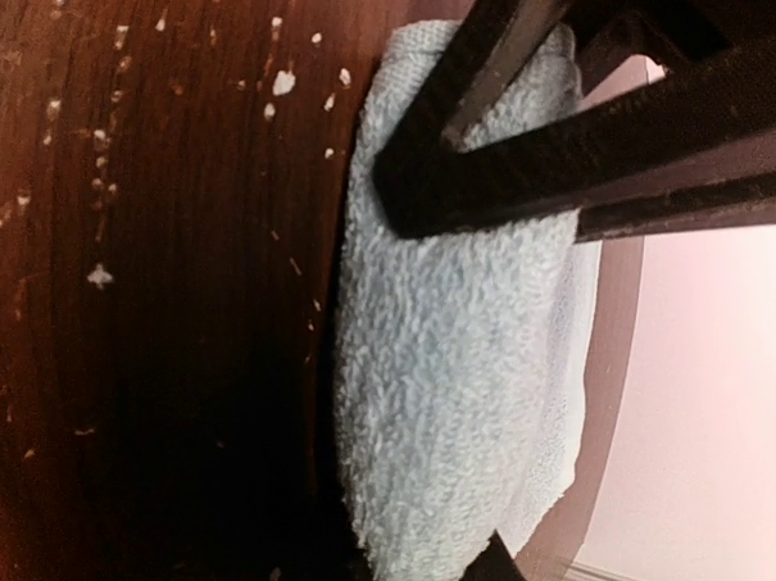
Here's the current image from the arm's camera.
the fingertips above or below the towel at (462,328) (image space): Below.
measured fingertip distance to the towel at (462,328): 6 centimeters.
